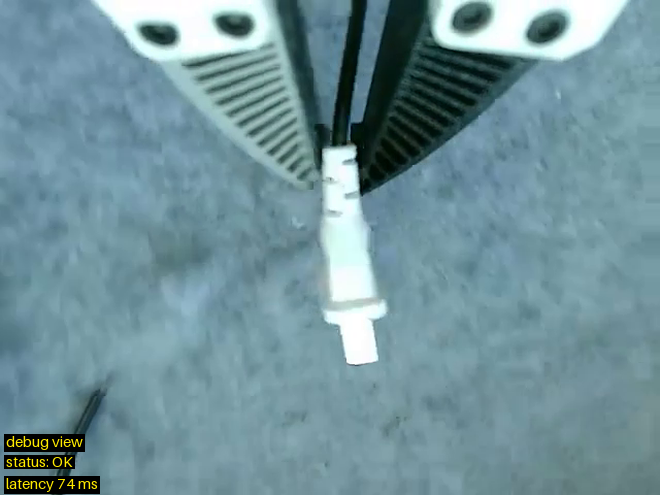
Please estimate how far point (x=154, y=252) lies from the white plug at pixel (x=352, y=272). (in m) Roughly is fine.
My estimate is 0.06 metres.

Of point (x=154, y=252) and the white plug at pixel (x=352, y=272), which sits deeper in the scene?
The more distant is point (x=154, y=252).

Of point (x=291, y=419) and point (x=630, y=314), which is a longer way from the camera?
That's point (x=630, y=314).

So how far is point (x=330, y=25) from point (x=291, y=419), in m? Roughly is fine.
Straight line: 0.13 metres.

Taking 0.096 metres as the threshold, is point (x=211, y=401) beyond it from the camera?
Yep.

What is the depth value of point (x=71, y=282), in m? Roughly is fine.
Looks like 0.13 metres.

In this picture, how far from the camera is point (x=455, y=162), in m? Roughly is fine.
Around 0.16 metres.

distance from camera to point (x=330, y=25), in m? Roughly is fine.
Approximately 0.14 metres.

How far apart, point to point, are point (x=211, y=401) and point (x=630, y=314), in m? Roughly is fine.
About 0.18 metres apart.

